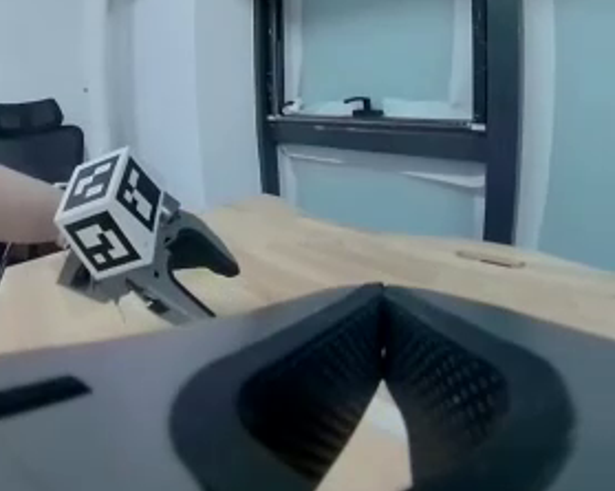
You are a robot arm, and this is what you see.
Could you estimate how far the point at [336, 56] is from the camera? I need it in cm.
The depth is 100.6 cm.

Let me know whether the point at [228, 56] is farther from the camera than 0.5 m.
Yes

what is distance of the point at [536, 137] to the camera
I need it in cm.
That's 66.5 cm.

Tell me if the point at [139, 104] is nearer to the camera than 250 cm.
Yes

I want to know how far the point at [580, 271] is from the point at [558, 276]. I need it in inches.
Estimated: 1.6 in.

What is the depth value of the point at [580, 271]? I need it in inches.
That's 16.8 in.

